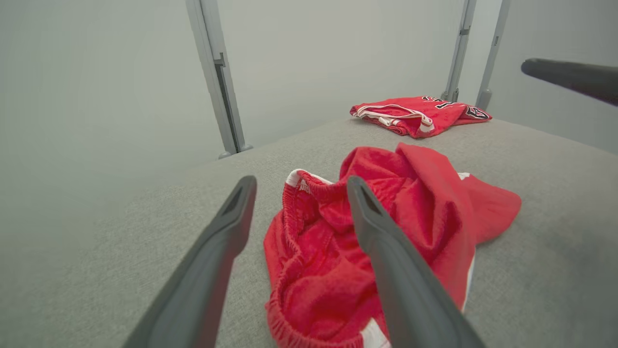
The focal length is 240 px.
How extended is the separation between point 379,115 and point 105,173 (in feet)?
2.107

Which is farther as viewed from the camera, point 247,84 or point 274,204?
point 247,84

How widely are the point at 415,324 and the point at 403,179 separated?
0.543 feet

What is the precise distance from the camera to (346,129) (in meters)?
0.460

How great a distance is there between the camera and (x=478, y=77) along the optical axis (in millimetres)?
1032

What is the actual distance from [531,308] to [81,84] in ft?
2.482

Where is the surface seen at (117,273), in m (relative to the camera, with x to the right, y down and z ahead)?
(-0.175, 0.096, 0.209)

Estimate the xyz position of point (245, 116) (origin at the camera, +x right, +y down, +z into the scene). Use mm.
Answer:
(-184, -149, 682)

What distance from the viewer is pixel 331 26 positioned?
70.4 cm

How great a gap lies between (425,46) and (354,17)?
39.4cm

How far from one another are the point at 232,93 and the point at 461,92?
3.532 feet

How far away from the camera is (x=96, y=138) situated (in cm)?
51.7

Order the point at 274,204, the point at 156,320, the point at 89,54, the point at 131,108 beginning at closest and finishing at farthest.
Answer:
1. the point at 156,320
2. the point at 274,204
3. the point at 89,54
4. the point at 131,108

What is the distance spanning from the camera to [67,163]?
50.5 cm

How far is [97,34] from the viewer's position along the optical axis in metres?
0.448

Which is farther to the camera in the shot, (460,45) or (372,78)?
(460,45)

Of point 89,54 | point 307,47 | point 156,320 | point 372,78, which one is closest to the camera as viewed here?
point 156,320

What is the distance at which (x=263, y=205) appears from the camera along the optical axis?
273 millimetres

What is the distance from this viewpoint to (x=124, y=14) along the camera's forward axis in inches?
18.00

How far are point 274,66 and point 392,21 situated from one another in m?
0.468

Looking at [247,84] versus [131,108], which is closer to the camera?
[131,108]

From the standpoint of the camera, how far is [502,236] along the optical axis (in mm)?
225

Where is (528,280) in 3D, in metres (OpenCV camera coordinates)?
(0.184, 0.094, 0.189)
